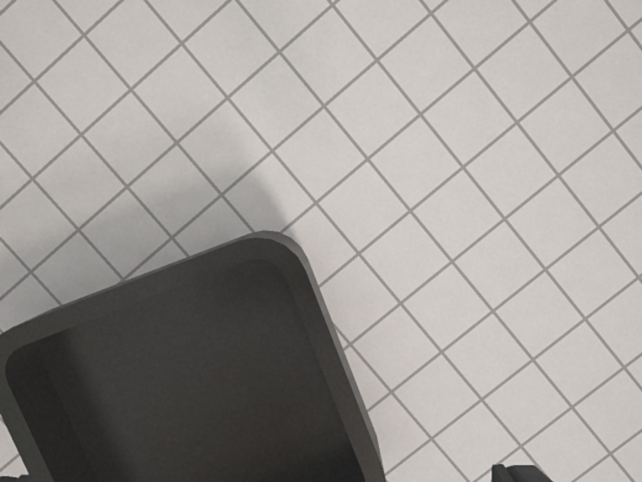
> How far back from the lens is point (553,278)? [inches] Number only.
7
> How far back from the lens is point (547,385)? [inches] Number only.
7
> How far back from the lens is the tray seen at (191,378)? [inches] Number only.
7
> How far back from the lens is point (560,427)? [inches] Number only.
7
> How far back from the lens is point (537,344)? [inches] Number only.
7
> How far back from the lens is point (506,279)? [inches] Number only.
7
